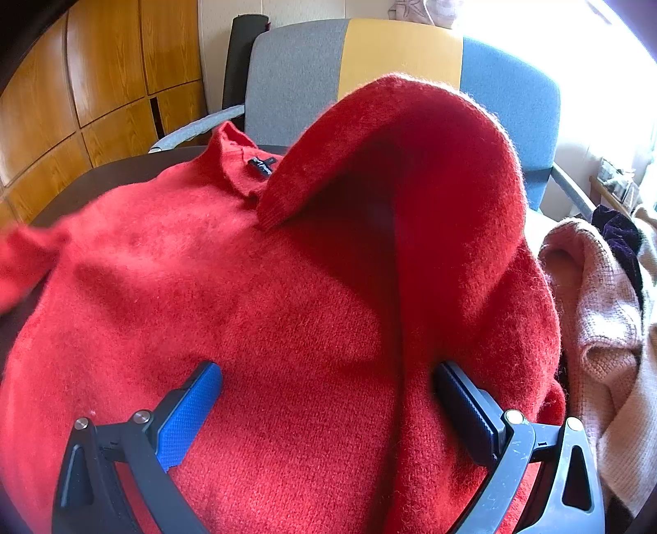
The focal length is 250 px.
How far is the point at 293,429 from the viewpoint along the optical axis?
0.295 ft

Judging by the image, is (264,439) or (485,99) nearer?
(264,439)

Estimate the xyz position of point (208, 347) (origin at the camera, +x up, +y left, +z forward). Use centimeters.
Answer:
(-3.0, 5.6, 11.0)

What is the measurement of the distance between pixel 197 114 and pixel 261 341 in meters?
1.528

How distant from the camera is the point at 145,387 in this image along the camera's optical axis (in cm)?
9.3

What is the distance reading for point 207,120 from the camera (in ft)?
2.166

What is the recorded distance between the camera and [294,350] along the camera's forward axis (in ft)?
0.365

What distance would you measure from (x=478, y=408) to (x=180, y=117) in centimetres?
152.7

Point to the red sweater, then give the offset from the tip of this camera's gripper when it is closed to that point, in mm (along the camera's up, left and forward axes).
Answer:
[246,312], offset (23, 40, -10)

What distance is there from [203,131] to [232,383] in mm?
876

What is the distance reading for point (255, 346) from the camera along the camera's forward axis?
11.2cm

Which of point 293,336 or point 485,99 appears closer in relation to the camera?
point 293,336

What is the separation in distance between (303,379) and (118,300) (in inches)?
4.70

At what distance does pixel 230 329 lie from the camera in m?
0.115

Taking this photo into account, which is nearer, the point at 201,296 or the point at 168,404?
the point at 168,404

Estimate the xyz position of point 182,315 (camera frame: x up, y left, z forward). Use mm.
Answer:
(-16, 76, 118)

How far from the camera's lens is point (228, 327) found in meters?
0.116

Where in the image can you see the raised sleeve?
(431, 164)

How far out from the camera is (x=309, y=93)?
703mm
